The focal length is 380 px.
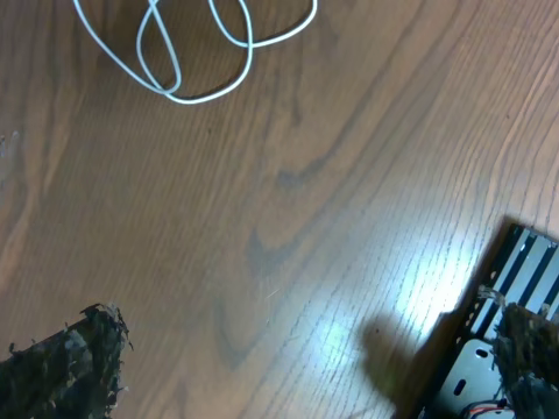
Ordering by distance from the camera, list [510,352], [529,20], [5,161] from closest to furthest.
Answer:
[510,352] < [529,20] < [5,161]

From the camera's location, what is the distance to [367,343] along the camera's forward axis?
343mm

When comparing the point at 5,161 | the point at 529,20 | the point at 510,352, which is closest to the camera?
the point at 510,352

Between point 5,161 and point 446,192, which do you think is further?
point 5,161

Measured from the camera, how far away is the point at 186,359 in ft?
1.16

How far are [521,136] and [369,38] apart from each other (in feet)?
0.51

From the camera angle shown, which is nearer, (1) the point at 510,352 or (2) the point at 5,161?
(1) the point at 510,352

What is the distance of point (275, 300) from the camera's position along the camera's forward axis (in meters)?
0.34

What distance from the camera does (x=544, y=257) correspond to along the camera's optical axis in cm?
30.2

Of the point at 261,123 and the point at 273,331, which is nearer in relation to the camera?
the point at 261,123

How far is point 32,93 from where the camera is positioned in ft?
1.10

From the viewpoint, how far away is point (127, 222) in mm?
343

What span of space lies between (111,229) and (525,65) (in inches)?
15.23

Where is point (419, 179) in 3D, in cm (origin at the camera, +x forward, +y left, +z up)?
(32.3, -12.3, 2.6)

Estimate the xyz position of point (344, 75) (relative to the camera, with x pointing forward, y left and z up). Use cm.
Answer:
(31.7, -5.5, 11.4)

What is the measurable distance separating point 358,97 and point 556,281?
22.7cm

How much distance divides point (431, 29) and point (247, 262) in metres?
0.25

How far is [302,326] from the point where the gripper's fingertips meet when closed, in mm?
260

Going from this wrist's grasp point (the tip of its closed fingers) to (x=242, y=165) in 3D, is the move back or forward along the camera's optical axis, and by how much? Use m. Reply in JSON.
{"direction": "forward", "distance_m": 0.236}

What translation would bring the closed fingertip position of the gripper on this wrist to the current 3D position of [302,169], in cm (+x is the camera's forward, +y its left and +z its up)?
(23.3, -1.5, 6.9)

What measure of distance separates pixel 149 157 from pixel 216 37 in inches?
4.61

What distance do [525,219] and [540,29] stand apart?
0.16 m

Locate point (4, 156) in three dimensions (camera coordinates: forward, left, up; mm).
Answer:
(343, 242, 47)

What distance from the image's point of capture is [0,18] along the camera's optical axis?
0.33m

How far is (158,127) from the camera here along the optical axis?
13.06 inches

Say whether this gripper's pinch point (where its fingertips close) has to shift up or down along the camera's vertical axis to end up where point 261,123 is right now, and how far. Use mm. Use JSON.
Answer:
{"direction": "up", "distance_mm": 108}

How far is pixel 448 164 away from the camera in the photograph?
1.049 feet
